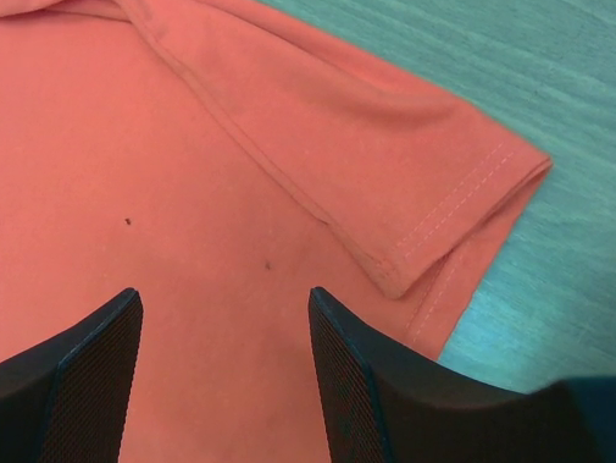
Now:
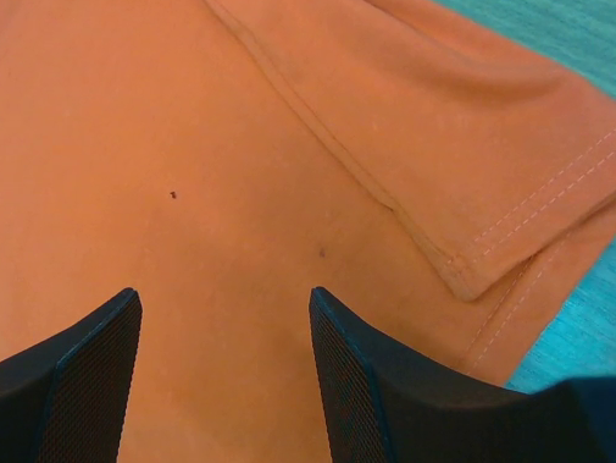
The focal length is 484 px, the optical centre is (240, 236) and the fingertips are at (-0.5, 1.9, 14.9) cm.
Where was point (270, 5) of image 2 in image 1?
[208, 48]
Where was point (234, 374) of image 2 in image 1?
[195, 384]
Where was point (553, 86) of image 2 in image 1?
[449, 111]
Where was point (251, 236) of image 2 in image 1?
[203, 255]
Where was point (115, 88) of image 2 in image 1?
[66, 125]
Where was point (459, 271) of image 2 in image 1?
[386, 273]
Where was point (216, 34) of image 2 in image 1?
[160, 74]
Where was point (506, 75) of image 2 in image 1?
[412, 103]
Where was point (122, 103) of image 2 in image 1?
[74, 138]
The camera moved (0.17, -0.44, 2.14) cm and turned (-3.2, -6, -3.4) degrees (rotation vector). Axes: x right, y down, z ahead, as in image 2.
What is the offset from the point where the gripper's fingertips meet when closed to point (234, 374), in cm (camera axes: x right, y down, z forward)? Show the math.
Match in image 1: (195, 384)
Lens distortion: small
With the camera's turn undone = (195, 384) rotated by (3.2, 6, 3.4) degrees = (238, 353)
Disparity in y = 353 - 374 = -21 px
Pixels from centre = 353 - 236 = 117 px
Depth = (focal length * move down - pixels from centre * move ahead) / disparity = (484 * (-0.44) - 117 * 2.14) / (-21) = (-212.96 - 250.38) / (-21) = -463.34 / (-21) = 22.1 cm
Right of the camera = (x - centre x) * depth / focal length = (234 - 240) * 22.1 / 484 = -0.3 cm
Down from the camera = (y - centre y) * depth / focal length = (374 - 236) * 22.1 / 484 = 6.3 cm
From the fingertips = (right, down, depth) - fingertips = (-0.3, 6.3, 22.1) - (-0.5, 1.9, 14.9) = (0.2, 4.4, 7.2) cm
Between the fingers? no
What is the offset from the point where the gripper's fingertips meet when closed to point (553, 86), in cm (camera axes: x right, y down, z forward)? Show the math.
Match in image 1: (449, 111)
Lens distortion: small
With the camera's turn undone = (449, 111) rotated by (3.2, 6, 3.4) degrees = (525, 89)
Disparity in x = 525 - 553 = -28 px
Pixels from centre = 525 - 240 = 285 px
Depth = (focal length * move right - pixels from centre * move ahead) / disparity = (484 * 0.17 - 285 * 2.14) / (-28) = (82.28 - 609.9) / (-28) = -527.62 / (-28) = 18.8 cm
Right of the camera ~ 12.3 cm
Down from the camera ~ -6.0 cm
From the fingertips = (right, down, depth) - fingertips = (12.3, -6.0, 18.8) - (-0.5, 1.9, 14.9) = (12.8, -7.9, 3.9) cm
Between the fingers? no
